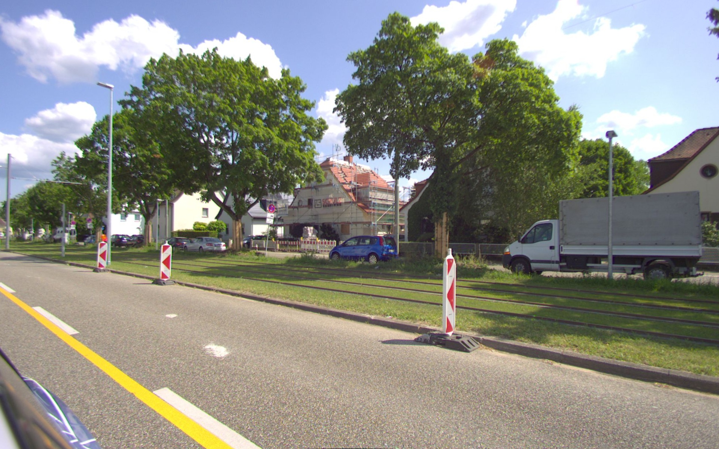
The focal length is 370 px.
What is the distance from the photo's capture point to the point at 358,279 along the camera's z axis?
1298cm

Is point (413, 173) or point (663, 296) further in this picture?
point (413, 173)

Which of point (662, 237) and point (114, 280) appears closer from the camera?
point (662, 237)

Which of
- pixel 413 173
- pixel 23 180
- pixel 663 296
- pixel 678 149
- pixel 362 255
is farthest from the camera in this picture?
pixel 23 180

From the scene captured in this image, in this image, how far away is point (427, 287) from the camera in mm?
11020

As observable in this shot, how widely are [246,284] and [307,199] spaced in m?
31.6

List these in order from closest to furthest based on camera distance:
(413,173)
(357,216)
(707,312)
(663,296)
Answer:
1. (707,312)
2. (663,296)
3. (413,173)
4. (357,216)

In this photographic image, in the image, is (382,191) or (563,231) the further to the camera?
(382,191)

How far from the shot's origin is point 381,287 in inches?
431

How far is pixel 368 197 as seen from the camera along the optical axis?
36373mm

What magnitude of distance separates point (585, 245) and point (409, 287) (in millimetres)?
6590

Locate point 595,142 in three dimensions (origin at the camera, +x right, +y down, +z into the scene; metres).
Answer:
(25.18, -8.17, 38.91)

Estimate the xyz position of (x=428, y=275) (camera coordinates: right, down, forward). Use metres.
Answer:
(2.83, 1.92, 14.18)

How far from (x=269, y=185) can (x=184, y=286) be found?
1888 cm

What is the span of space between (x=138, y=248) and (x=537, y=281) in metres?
38.9

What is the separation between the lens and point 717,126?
23.7 metres

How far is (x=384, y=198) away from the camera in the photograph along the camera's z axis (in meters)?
40.4

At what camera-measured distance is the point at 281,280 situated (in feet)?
42.4

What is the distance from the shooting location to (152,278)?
1270cm

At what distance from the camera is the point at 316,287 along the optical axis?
11.1m

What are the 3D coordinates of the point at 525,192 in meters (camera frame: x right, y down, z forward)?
(10.33, -1.76, 22.41)

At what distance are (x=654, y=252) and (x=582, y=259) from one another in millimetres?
1938

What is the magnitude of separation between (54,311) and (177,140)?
62.2 ft
